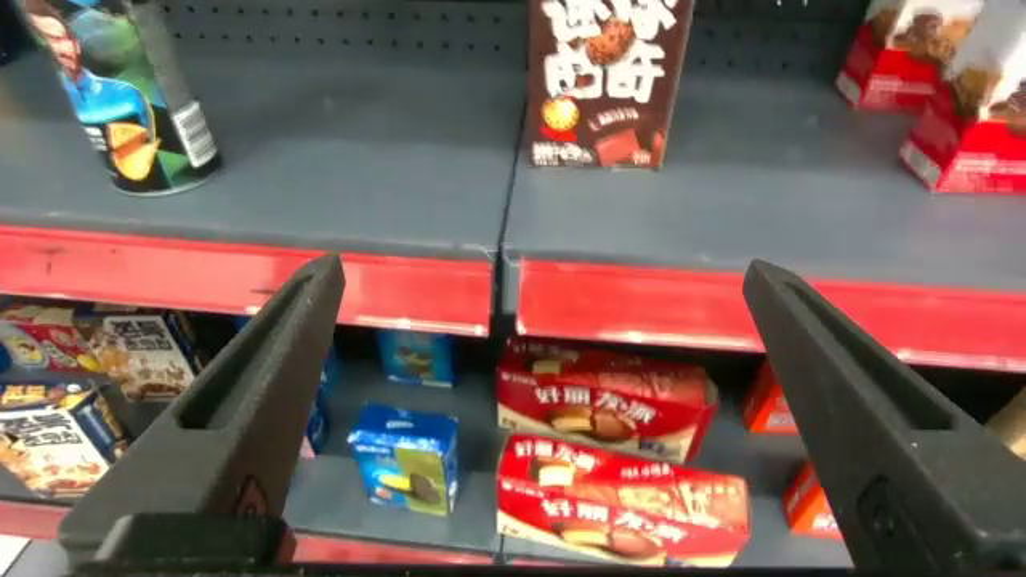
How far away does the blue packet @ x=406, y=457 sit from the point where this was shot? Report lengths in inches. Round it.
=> 20
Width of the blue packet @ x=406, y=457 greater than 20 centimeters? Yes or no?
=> No
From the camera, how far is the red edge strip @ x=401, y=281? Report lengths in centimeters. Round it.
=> 29
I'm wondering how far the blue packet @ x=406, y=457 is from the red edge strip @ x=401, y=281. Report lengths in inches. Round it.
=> 11
